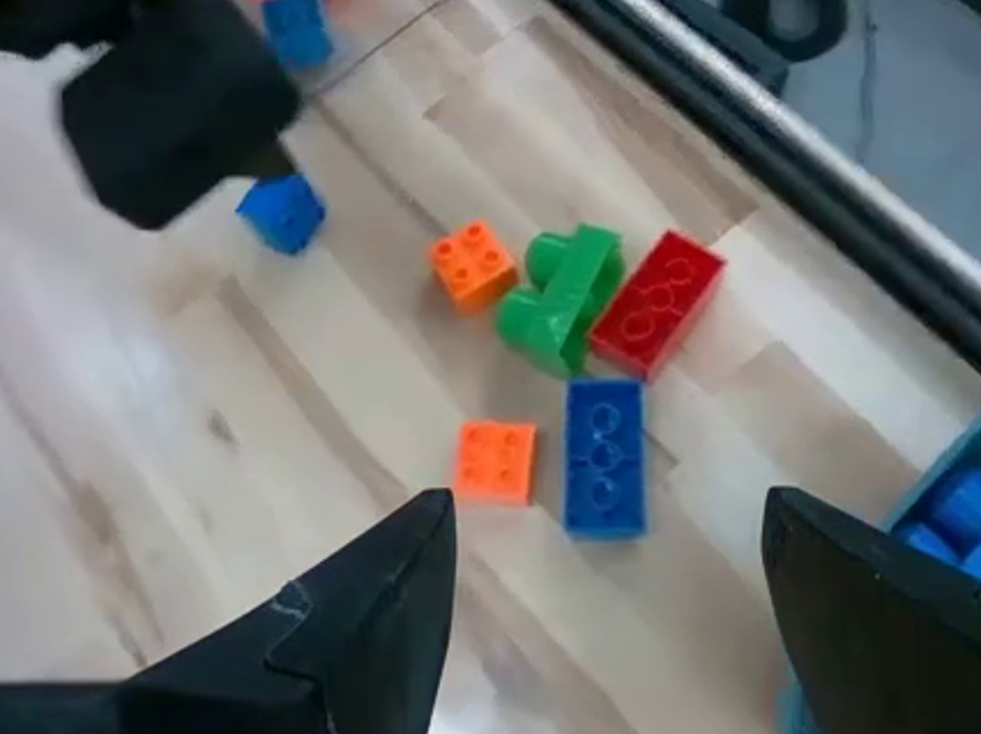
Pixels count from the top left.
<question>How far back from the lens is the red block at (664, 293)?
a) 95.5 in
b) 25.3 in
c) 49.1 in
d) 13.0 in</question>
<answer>d</answer>
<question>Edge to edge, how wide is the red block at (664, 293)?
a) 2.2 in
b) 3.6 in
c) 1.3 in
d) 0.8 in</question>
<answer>c</answer>
